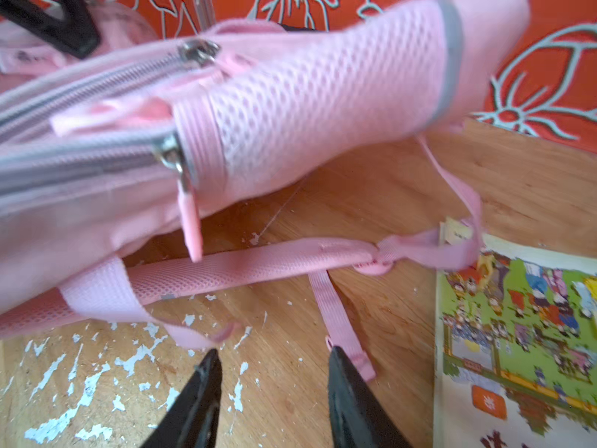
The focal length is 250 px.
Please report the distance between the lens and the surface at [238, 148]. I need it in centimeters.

~8.5 centimetres

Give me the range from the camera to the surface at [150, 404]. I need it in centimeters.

~20.3 centimetres

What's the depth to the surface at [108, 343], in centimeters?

~23.1 centimetres

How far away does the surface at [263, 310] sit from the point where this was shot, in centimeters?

~24.6 centimetres

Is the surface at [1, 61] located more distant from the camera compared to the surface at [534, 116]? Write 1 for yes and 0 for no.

0

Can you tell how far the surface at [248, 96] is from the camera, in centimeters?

~8.2 centimetres

